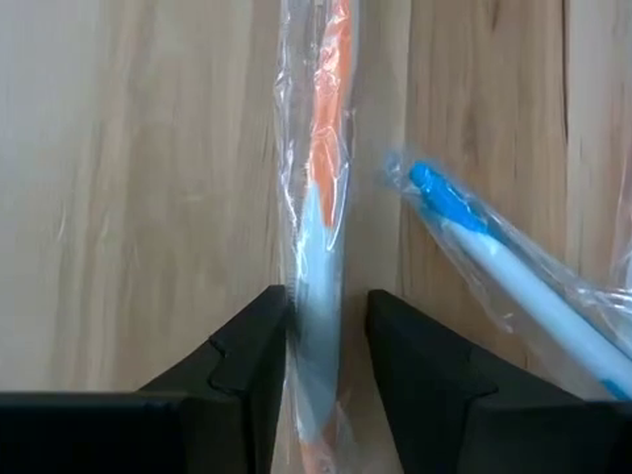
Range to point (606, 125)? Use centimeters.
11
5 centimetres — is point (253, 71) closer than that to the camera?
no
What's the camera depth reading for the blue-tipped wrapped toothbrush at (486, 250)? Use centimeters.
10
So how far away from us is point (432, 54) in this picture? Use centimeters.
11
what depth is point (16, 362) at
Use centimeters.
10
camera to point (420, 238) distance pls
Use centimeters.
10
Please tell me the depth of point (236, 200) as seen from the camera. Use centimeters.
10
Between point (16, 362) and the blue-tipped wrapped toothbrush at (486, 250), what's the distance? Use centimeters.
11
